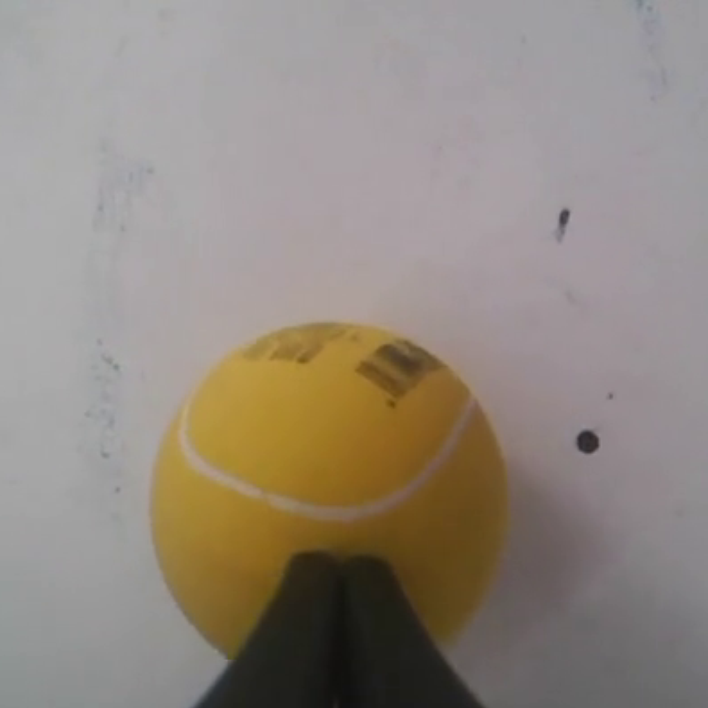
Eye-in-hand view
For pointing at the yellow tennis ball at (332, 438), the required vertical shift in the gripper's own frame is up.
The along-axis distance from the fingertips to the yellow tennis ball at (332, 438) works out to 0.012 meters.
